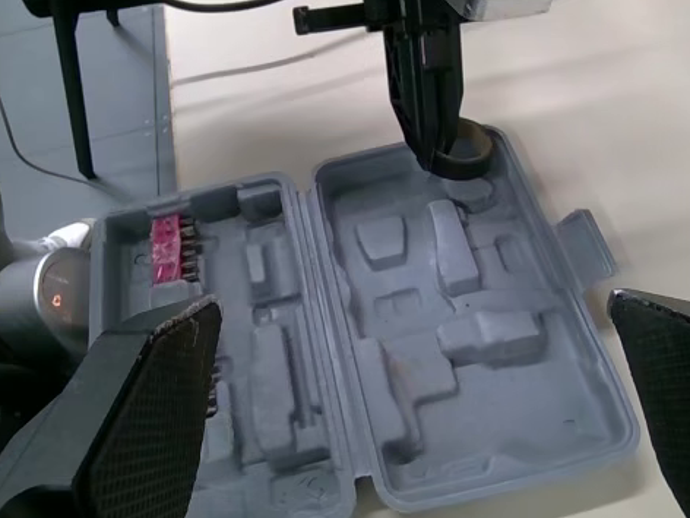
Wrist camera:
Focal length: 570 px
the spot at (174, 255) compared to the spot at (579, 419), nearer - the spot at (579, 419)
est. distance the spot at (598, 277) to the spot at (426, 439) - 11.6 cm
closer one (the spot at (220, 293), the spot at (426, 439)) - the spot at (426, 439)
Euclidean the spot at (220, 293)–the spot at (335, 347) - 7.8 cm
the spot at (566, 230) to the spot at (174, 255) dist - 21.4 cm
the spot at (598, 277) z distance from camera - 27.7 cm
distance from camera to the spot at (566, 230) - 29.5 cm
